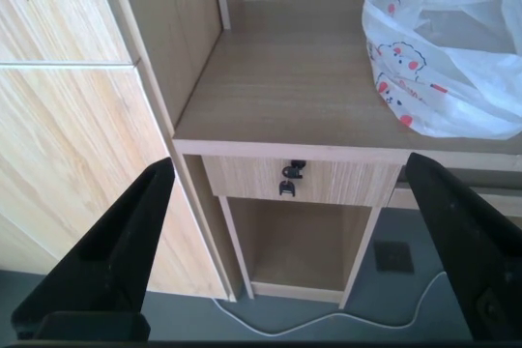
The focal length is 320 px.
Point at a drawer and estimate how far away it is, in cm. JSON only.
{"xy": [337, 183], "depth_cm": 48.7}
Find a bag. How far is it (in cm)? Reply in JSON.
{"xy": [468, 56], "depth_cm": 34.3}
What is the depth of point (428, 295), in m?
0.97
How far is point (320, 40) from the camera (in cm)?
58.3
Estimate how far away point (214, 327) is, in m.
0.93
